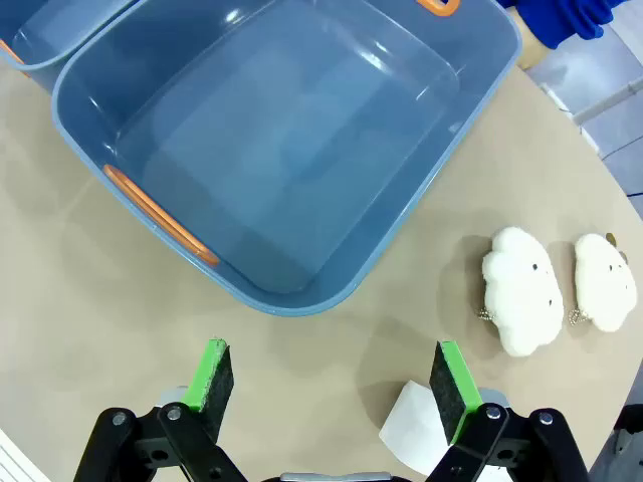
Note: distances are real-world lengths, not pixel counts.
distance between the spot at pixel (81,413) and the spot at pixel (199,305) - 13.5 cm
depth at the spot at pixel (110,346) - 22.8 cm
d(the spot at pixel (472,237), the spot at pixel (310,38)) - 21.2 cm
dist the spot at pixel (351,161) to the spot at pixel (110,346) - 22.5 cm
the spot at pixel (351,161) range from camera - 26.2 cm
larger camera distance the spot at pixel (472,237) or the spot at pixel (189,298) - The spot at pixel (472,237)
